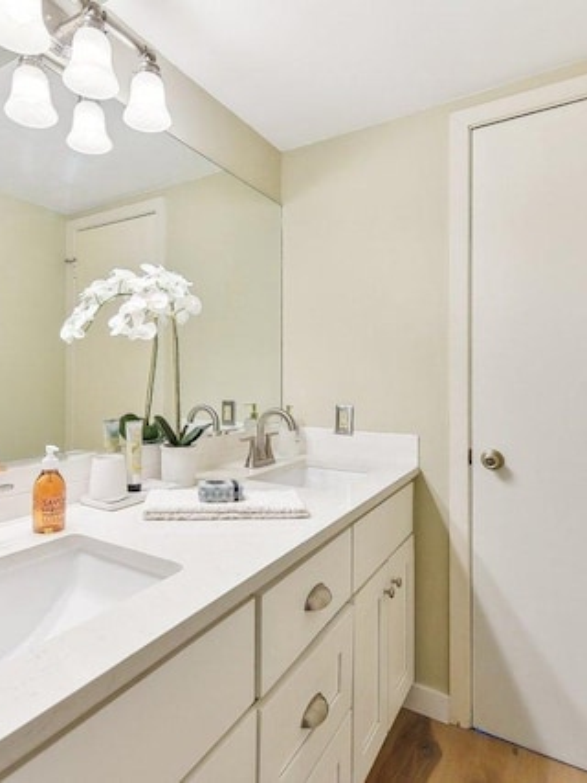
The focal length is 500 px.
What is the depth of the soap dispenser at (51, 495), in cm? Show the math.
Opposite edges: (49, 444), (48, 533)
True size ≈ 18.5 cm
Size in pixels = √((49 − 48)² + (533 − 444)²) = 89 px
Depth = focal length × true size / size in pixels = 500 × 18.5 / 89 = 103.9 cm
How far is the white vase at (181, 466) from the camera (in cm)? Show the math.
Opposite edges: (180, 446), (180, 487)
True size ≈ 12.0 cm
Size in pixels = 487 − 446 = 41 px
Depth = focal length × true size / size in pixels = 500 × 12.0 / 41 = 146.3 cm
